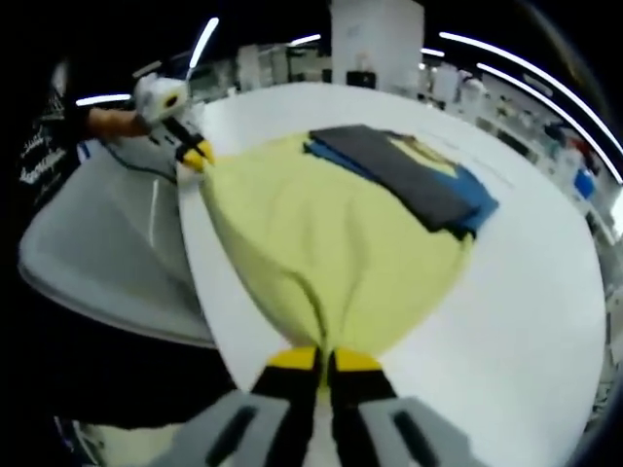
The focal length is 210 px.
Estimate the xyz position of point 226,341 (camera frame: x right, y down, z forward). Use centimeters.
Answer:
(-7.0, 6.7, 13.1)

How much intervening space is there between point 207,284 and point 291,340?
9.3 centimetres

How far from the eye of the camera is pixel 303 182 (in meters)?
0.237

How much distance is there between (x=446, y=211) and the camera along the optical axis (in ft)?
0.672

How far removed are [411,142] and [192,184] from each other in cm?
41.6

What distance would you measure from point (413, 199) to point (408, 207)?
0.015 metres

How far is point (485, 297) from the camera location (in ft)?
0.476

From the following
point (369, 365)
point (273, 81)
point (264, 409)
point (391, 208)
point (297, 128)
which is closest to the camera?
point (264, 409)

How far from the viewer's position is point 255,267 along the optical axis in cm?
15.8

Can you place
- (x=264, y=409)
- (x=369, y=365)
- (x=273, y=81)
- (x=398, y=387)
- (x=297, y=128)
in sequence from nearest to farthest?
(x=264, y=409)
(x=369, y=365)
(x=398, y=387)
(x=297, y=128)
(x=273, y=81)

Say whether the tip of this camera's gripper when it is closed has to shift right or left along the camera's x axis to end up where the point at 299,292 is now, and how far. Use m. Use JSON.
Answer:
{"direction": "left", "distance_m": 0.025}

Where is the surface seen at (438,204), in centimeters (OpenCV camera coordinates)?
(14.4, -5.8, 21.3)

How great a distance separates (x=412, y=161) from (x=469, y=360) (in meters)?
0.295

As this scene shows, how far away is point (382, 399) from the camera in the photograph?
0.060 m

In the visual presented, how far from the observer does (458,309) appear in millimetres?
141

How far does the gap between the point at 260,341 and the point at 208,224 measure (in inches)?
5.92

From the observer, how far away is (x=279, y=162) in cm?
27.6

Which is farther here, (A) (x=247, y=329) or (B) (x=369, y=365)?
(A) (x=247, y=329)

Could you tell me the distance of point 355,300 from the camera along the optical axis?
13.7 cm

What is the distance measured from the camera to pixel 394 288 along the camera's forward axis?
0.473ft

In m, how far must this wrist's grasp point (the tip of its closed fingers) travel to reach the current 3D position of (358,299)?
0.029

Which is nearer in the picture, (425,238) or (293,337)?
(293,337)

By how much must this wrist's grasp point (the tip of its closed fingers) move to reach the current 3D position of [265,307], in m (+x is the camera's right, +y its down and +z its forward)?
(-0.051, -0.014, 0.015)

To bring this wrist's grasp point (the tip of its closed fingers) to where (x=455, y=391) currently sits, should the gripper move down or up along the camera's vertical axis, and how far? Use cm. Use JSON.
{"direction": "down", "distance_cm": 4.7}

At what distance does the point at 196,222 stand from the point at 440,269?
268 millimetres

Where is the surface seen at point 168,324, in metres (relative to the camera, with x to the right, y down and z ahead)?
(-0.109, 0.052, 0.112)

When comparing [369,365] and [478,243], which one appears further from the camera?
[478,243]
